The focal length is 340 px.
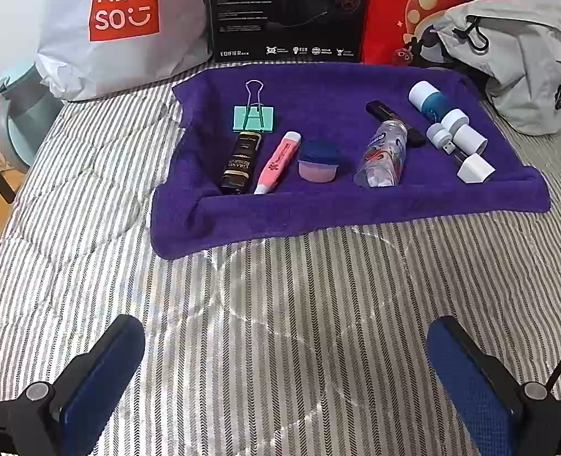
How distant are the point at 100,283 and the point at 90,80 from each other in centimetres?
28.2

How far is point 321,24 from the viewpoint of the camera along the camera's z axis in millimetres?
402

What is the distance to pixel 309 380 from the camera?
214 millimetres

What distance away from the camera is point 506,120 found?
0.395m

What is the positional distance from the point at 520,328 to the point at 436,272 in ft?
0.305

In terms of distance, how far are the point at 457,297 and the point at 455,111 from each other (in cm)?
21.1

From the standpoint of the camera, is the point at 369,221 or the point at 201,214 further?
the point at 369,221

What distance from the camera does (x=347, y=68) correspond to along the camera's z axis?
14.94 inches

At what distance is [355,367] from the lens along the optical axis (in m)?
0.218

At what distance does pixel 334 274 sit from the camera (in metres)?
0.262

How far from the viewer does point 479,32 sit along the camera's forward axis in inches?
12.21

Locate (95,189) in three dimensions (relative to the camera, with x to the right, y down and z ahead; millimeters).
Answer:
(-189, -38, 312)

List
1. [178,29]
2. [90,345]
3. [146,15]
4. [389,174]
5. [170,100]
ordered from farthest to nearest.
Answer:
[170,100] → [178,29] → [146,15] → [389,174] → [90,345]

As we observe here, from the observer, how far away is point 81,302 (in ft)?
0.791

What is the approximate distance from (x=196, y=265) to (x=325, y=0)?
367 millimetres

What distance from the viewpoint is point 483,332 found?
0.743 ft

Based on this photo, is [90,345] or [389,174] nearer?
[90,345]

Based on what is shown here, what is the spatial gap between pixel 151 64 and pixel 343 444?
0.446 meters

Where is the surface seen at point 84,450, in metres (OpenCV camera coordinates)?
(-0.049, 0.055, 0.061)

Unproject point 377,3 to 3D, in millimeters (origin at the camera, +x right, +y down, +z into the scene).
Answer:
(128, -297, 366)

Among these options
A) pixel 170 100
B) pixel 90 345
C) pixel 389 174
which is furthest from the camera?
pixel 170 100

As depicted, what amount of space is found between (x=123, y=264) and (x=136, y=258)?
13 mm
